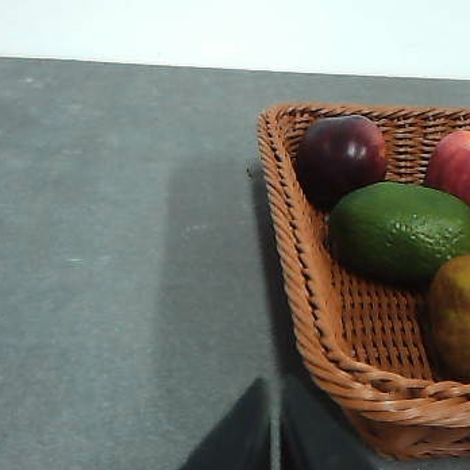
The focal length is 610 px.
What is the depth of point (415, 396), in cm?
21.8
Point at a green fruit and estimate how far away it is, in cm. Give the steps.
Position in the image: (393, 232)
Edge pixels: (398, 282), (413, 185)
Size in pixels = √((413 − 398)² + (282 − 185)²) = 98 px
Physical size ≈ 5.5 cm
Depth = focal length × physical size ÷ size in pixels = 610 × 5.5 ÷ 98 = 34.2 cm
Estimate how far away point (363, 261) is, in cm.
34.2
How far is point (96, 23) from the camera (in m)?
0.67
